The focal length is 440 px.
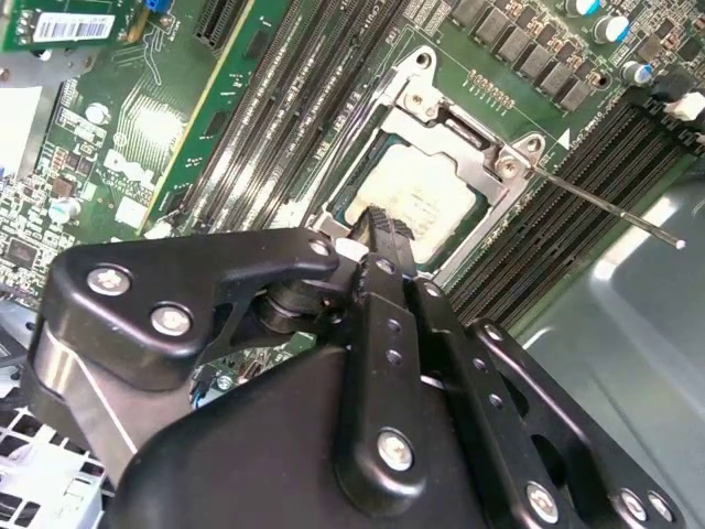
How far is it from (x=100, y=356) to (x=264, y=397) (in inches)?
1.01

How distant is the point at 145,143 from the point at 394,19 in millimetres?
105

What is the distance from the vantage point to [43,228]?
18.8cm

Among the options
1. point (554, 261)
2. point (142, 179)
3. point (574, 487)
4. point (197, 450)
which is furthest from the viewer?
point (554, 261)

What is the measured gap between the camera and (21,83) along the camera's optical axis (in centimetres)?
10.9

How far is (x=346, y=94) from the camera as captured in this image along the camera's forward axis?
0.162 metres

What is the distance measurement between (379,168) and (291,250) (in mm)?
78

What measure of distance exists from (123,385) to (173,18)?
0.136 metres

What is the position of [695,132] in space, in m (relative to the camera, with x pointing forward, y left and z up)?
(0.160, -0.128, 0.048)

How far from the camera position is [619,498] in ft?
0.257

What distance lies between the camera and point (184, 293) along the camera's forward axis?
0.075 meters

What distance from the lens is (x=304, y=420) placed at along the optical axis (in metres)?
0.068

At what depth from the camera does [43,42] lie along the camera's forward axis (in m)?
0.102

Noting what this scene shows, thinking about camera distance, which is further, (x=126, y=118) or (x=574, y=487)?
(x=126, y=118)

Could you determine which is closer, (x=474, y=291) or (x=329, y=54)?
(x=329, y=54)

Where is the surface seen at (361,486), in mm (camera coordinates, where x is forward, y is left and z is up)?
(58, -2, -30)

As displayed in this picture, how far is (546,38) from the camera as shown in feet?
0.507

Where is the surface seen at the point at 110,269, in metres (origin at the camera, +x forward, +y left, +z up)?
(0.072, 0.040, -0.001)

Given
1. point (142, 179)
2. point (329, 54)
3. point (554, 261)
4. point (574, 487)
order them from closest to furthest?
point (574, 487), point (329, 54), point (142, 179), point (554, 261)

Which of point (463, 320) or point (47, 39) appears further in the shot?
point (463, 320)

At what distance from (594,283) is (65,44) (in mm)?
214

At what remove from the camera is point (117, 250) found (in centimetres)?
7.6

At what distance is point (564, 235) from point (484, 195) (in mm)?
45
